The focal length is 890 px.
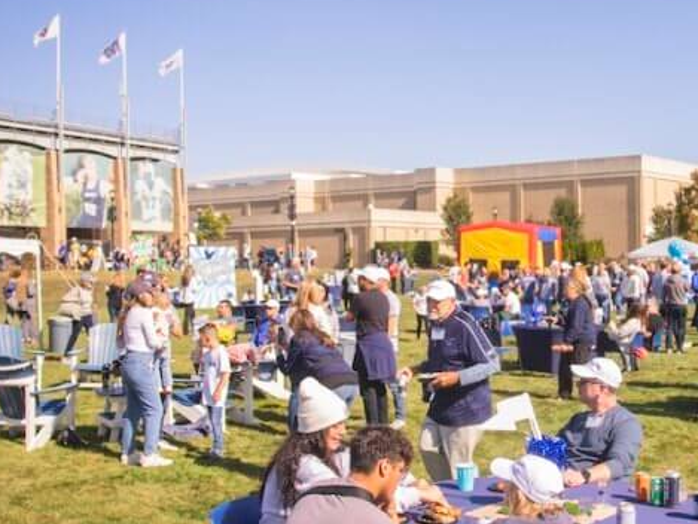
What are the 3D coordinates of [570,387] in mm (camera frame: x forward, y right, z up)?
(12981, 3304, -1883)

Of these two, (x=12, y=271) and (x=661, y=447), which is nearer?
(x=661, y=447)

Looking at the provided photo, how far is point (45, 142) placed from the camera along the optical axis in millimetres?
59401

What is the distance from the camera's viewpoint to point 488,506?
483 centimetres

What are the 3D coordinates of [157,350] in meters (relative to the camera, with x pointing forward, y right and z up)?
(9.55, -1.89, -0.90)

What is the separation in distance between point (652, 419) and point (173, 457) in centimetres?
575

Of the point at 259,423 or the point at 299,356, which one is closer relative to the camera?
the point at 299,356

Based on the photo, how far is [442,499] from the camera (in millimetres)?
4816

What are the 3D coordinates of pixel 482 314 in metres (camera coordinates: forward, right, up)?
(20.00, 3.04, -1.20)

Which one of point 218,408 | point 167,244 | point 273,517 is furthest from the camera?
point 167,244

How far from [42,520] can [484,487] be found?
4.24m

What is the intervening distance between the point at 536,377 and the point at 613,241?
58810 millimetres

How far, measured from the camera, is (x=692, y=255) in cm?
2702

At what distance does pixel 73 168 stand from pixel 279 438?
52.9 meters

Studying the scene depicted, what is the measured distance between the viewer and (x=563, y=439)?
18.3 ft

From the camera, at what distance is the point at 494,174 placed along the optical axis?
78407 mm

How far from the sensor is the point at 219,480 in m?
9.00

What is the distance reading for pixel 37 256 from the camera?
1791 centimetres

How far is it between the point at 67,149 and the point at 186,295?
39587 millimetres

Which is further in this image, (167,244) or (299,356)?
(167,244)

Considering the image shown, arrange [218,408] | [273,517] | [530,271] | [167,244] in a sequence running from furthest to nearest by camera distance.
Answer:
[167,244] > [530,271] > [218,408] > [273,517]

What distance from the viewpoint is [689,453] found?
9.04 metres

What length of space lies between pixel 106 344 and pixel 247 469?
3.71m
